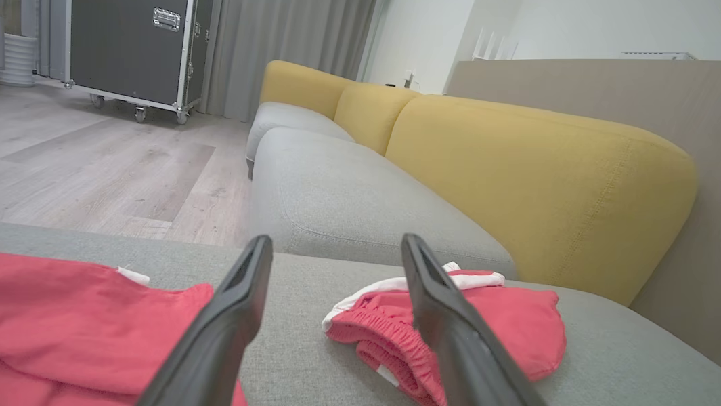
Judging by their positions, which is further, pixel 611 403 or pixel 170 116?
pixel 170 116

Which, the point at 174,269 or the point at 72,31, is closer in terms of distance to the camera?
the point at 174,269

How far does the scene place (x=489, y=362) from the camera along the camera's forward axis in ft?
0.21

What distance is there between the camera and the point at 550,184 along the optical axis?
785 mm

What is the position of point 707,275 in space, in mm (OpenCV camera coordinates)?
(759, 158, 735)

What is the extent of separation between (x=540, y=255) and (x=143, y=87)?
2.43 m

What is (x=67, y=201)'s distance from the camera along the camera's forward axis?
1009 millimetres

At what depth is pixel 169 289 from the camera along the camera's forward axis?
0.27 metres

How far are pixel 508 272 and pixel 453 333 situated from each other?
76.5 cm

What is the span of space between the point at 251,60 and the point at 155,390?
3586mm

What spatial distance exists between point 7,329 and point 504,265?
797mm

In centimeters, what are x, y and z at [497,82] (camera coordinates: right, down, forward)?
(60.0, -52.9, 151.9)

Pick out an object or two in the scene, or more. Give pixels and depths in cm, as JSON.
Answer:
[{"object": "black wheeled flight case", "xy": [131, 35], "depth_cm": 197.6}]

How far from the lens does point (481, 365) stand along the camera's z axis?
6.5 cm

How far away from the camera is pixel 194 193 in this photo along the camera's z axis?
4.475 feet

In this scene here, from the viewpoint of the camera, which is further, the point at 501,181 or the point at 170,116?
the point at 170,116

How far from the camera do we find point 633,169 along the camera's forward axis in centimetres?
68.2

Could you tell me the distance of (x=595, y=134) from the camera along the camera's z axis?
29.44 inches
